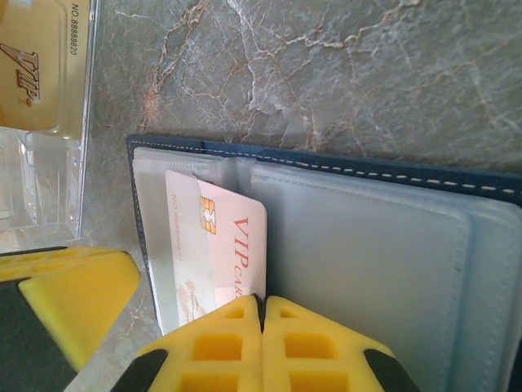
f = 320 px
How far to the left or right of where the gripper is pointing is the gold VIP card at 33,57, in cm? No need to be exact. About 12 centimeters to the left.
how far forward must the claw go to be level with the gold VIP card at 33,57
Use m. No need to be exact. I'd say 0.11 meters.
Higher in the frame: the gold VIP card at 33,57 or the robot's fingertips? The gold VIP card at 33,57 is higher in the frame.
